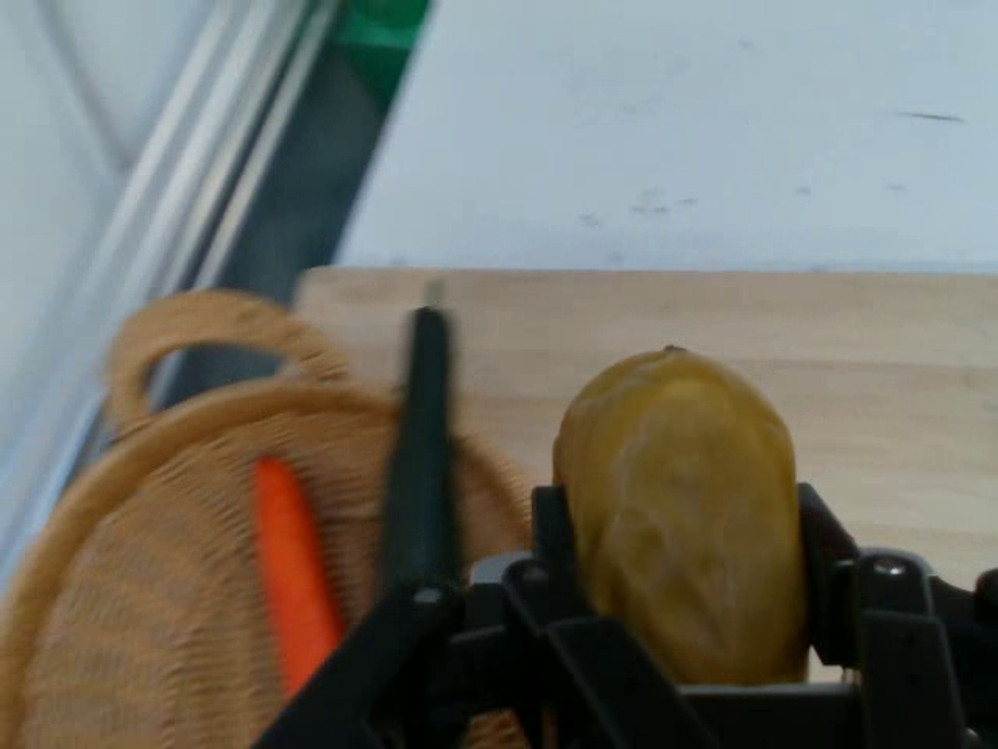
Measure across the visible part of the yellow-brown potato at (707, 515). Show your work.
Actual span: about 3.8 cm
Endpoints: (574, 527), (799, 507)
Apparent span = sqrt((799 - 574)^2 + (527 - 507)^2) = 226 px
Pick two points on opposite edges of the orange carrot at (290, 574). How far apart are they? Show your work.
Actual span: about 2.7 cm
Endpoints: (263, 580), (325, 567)
Apparent span = sqrt((325 - 263)^2 + (580 - 567)^2) = 63 px
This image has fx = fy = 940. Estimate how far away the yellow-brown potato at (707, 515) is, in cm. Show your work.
Depth = focal length * actual span / apparent span = 940 * 3.8 / 226 = 15.8 cm
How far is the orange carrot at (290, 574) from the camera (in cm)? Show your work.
Depth = focal length * actual span / apparent span = 940 * 2.7 / 63 = 40.3 cm
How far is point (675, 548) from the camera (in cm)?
15.2
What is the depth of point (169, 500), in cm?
43.4
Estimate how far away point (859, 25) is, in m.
0.51
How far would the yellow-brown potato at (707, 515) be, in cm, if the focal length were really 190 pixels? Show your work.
Depth = focal length * actual span / apparent span = 190 * 3.8 / 226 = 3.2 cm
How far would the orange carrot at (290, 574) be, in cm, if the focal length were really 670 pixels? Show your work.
Depth = focal length * actual span / apparent span = 670 * 2.7 / 63 = 28.7 cm
